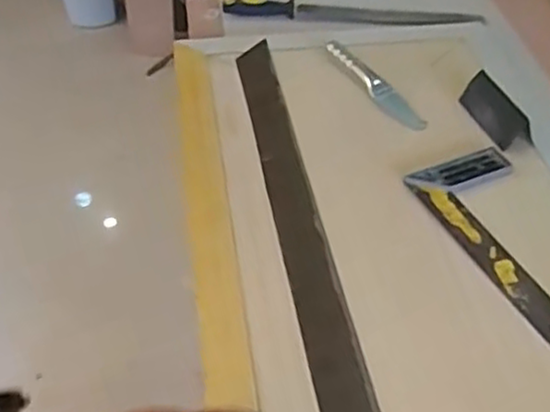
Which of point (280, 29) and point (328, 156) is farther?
point (280, 29)

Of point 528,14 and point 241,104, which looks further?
point 528,14

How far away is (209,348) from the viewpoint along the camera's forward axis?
0.72 meters

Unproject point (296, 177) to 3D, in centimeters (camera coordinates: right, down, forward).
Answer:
(2.5, -3.2, 81.5)

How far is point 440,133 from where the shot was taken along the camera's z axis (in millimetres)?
877

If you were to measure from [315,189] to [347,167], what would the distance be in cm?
5.8

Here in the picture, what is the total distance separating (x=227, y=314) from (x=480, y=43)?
0.59 m

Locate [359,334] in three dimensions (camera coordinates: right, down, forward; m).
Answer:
(0.077, 0.118, 0.652)

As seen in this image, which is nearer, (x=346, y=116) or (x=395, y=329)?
(x=395, y=329)

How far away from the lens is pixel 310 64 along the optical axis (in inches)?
39.37

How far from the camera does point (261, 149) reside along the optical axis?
846 mm

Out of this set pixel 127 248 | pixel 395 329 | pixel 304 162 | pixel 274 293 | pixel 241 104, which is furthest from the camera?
pixel 127 248

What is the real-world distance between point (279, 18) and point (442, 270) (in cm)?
54.5

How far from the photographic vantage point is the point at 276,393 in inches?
27.59

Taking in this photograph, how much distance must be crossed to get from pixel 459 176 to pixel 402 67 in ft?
0.81

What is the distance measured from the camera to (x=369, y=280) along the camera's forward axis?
70.7cm

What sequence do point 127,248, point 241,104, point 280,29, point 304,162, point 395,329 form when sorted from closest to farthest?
point 395,329, point 304,162, point 241,104, point 280,29, point 127,248

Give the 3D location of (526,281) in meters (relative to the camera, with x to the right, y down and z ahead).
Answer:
(0.253, 0.076, 0.713)

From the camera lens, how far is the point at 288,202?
79.2 centimetres

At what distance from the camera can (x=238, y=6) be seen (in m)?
1.12

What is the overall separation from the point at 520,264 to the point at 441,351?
14.5cm

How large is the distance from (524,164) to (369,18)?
1.314 ft

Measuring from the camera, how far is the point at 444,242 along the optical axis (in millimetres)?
751
